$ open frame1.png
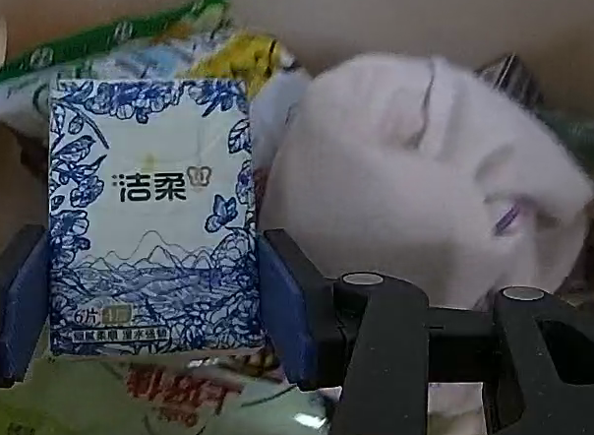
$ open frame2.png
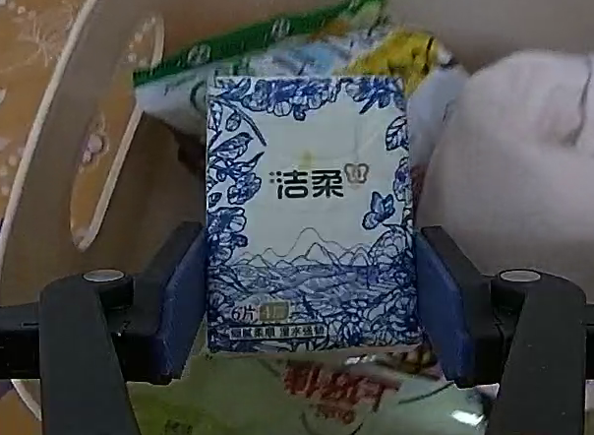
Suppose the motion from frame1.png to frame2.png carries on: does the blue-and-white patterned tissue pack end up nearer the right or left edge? right
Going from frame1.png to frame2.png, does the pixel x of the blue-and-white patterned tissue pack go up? yes
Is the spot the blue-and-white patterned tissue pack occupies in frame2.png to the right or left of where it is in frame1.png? right
